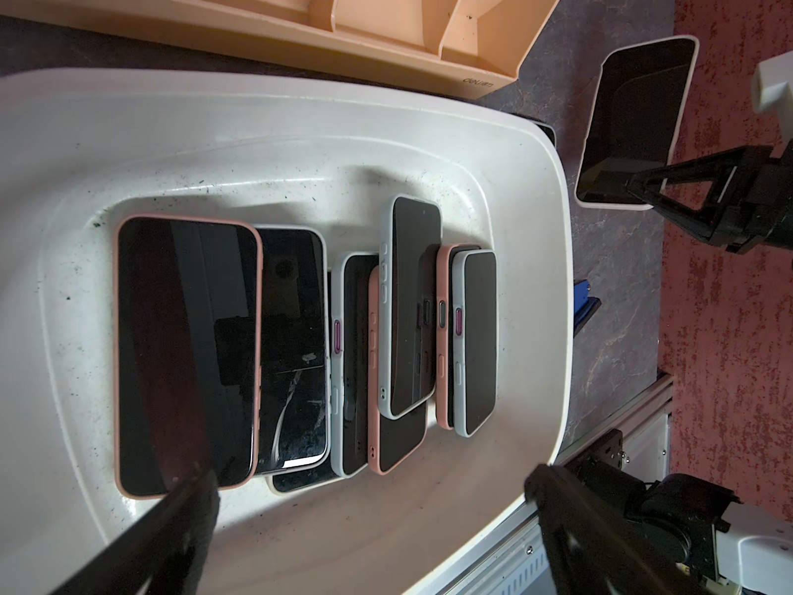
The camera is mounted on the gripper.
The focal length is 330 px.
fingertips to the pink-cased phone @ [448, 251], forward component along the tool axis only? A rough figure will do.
Roughly 191 millimeters.
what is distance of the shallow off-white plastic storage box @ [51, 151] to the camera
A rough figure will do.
Roughly 132 millimeters.
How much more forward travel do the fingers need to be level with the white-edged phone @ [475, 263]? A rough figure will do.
Roughly 198 millimeters.
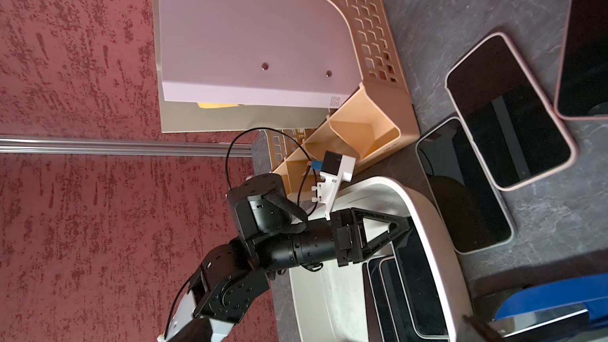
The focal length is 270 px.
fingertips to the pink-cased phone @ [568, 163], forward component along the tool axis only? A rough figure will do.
Roughly 162 millimeters.
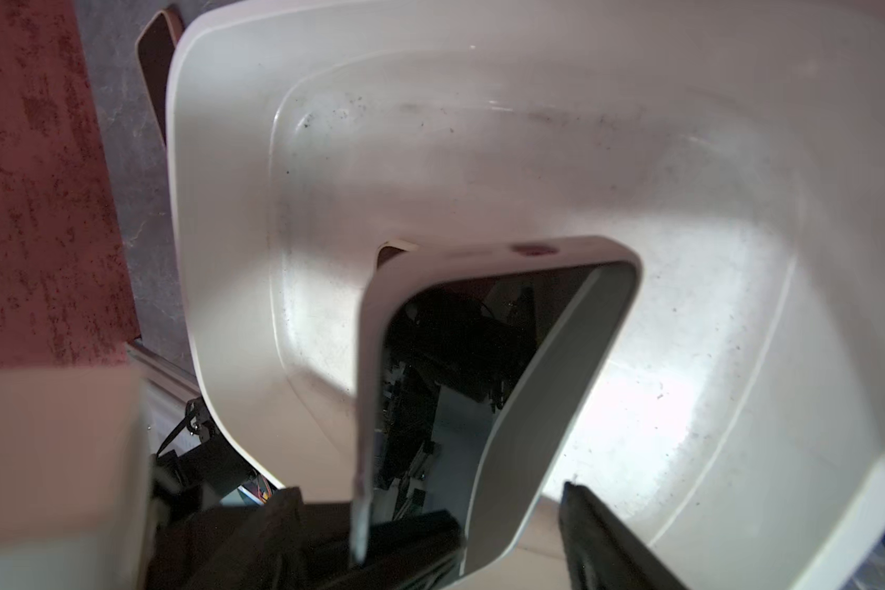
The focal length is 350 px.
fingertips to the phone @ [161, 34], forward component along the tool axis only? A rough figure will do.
Roughly 330 millimeters.
